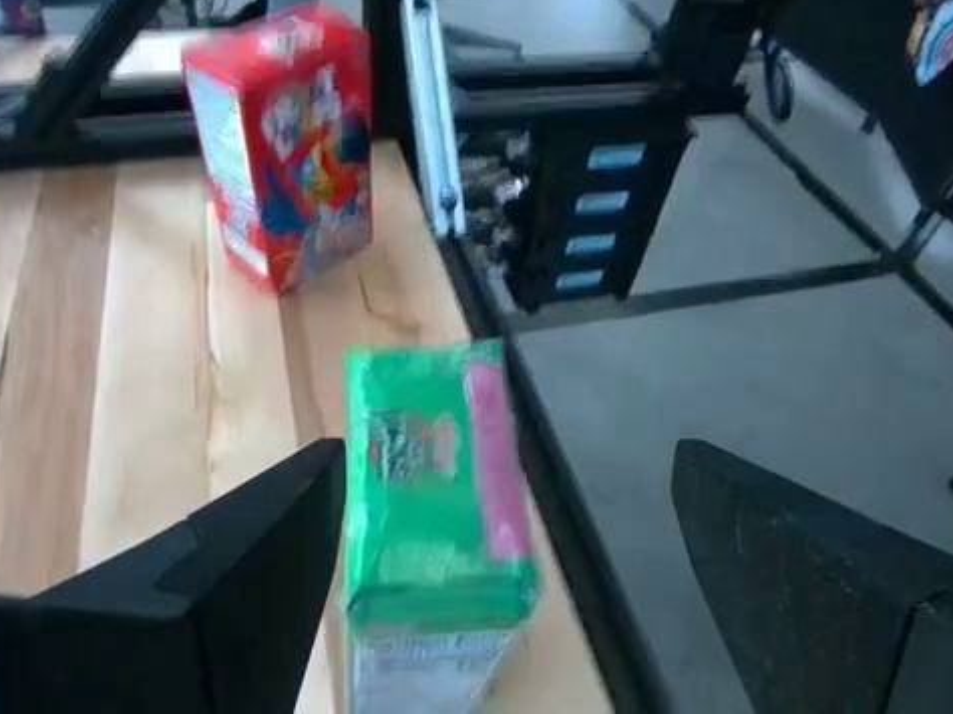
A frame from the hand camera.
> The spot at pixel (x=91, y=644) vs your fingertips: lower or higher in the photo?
Lower
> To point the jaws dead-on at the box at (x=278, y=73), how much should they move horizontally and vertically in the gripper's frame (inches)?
Left by 3.4 inches, up by 2.9 inches
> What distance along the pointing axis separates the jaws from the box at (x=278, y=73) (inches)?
8.0 inches
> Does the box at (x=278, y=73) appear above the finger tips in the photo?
Yes
